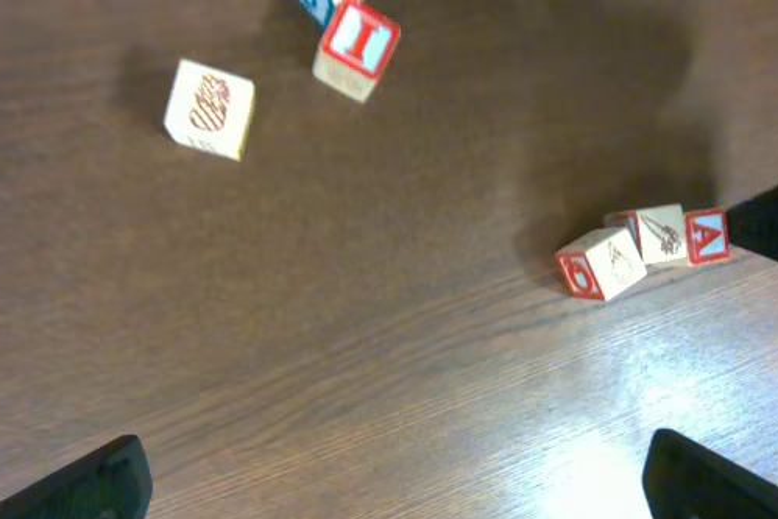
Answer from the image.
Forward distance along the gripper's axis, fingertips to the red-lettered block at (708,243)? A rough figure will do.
around 20 cm

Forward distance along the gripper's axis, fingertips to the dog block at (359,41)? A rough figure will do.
around 19 cm

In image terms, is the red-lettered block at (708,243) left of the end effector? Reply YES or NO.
NO

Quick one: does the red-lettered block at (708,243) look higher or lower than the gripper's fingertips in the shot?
higher

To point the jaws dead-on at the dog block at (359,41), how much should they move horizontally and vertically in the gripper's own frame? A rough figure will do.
2 cm left, then 7 cm up

